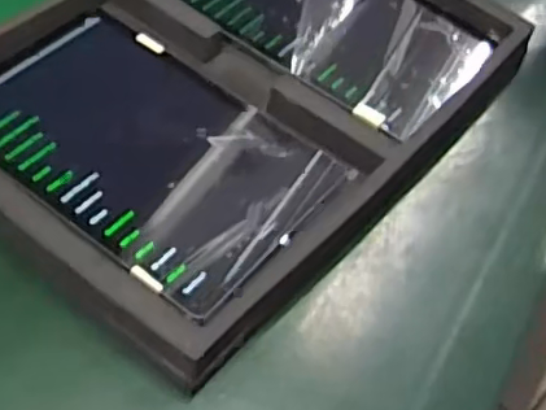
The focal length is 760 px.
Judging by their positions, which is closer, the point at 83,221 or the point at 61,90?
the point at 83,221

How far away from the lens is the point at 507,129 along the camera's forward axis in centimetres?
61.1

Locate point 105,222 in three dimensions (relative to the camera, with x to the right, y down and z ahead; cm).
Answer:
(-10.9, 1.2, 49.9)

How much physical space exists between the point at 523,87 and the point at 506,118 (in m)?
0.055

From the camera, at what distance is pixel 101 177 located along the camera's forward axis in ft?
1.721

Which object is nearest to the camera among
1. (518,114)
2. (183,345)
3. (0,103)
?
(183,345)

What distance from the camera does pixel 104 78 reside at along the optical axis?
0.579m

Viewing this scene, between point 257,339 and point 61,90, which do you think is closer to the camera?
point 257,339

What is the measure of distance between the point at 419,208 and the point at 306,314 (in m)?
0.123

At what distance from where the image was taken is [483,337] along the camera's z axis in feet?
1.667

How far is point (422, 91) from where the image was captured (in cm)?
60.4

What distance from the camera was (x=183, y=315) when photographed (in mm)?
452

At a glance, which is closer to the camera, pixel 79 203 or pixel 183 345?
pixel 183 345

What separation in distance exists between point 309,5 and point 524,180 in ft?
0.778

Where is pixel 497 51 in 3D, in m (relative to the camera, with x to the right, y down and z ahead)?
(0.188, -0.129, 0.640)

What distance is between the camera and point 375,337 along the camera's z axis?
0.500 meters

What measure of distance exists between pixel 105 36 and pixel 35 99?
0.082 metres

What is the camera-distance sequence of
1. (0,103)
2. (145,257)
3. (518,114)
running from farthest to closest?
(518,114) → (0,103) → (145,257)

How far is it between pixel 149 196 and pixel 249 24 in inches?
7.94

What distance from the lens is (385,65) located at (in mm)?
631

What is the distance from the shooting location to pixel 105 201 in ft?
1.681

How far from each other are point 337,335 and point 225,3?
308 mm

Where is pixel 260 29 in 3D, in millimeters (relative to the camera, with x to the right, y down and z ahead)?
(-11, -146, 640)
